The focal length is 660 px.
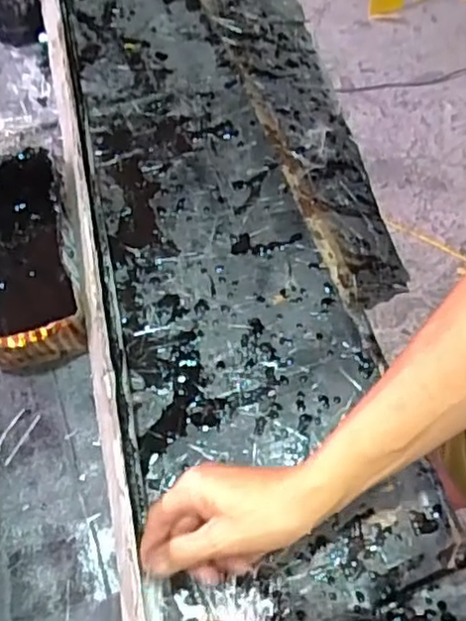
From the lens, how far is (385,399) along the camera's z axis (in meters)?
0.42

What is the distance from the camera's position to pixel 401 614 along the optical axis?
21.20 inches

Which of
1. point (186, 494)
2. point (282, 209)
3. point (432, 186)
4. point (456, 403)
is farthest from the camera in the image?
point (432, 186)

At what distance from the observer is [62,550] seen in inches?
22.37

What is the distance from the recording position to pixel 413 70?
1.85m

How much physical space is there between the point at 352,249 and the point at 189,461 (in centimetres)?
27.5

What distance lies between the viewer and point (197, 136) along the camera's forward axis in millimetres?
730

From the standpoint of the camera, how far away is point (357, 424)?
428 mm

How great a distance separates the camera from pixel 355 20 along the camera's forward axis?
1.95 m

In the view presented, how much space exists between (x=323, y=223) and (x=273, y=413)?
210 millimetres

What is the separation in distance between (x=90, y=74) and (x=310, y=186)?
0.29m

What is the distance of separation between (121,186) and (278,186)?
0.17 meters

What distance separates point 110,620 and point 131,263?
1.064ft

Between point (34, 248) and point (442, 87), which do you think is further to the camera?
point (442, 87)

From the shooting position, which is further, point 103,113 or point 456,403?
point 103,113

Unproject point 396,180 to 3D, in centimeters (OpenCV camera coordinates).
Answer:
(41.0, -32.8, 165.3)

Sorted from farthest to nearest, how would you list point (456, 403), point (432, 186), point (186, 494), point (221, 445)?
1. point (432, 186)
2. point (221, 445)
3. point (186, 494)
4. point (456, 403)

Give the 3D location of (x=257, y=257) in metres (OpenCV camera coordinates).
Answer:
(0.025, -0.054, 0.673)

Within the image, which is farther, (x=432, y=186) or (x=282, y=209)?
(x=432, y=186)

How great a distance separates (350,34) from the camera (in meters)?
1.91

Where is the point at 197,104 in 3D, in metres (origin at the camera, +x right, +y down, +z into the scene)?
(-0.040, -0.235, 0.743)

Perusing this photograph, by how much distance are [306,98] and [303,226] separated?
19.5 centimetres

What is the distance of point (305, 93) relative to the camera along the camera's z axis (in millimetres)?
786
